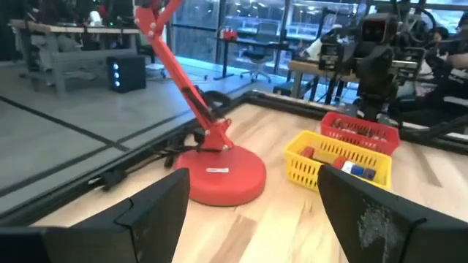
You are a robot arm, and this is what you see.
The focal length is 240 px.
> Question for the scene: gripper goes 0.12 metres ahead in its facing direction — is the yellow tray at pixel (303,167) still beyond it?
Yes.
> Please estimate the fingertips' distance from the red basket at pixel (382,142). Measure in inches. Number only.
17.3
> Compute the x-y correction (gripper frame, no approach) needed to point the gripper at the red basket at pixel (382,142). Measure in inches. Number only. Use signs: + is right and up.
10.7, -4.6
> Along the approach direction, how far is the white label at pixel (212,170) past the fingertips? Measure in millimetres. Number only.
220
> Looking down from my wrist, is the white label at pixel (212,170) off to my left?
Yes.
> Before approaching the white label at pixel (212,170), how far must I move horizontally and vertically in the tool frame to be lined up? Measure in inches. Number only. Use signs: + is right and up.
-1.8, -4.7
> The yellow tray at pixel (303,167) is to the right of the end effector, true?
Yes.
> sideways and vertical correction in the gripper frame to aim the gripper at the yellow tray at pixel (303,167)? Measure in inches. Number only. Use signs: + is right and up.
3.7, -4.7
